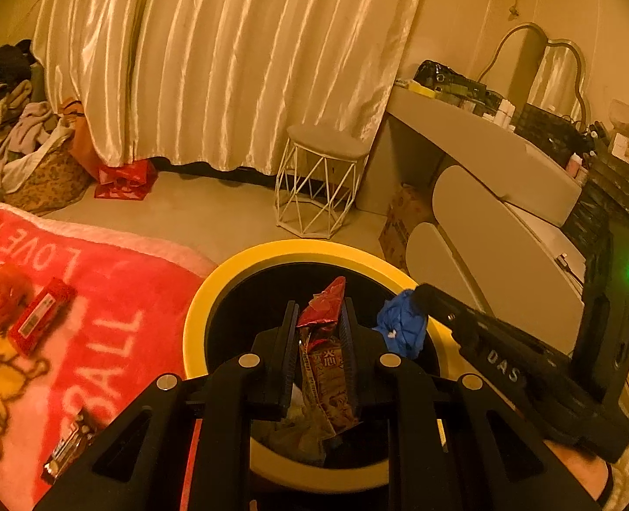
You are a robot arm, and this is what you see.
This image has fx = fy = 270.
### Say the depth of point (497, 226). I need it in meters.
I'd say 0.46 m.

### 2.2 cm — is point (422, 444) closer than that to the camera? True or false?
False

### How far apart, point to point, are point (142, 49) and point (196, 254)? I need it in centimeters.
Best guess: 123 cm.

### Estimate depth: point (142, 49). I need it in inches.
Depth: 30 in.

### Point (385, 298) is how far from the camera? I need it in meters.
Somewhere near 0.32 m.

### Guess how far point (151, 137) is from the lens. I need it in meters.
It's 1.09 m away.

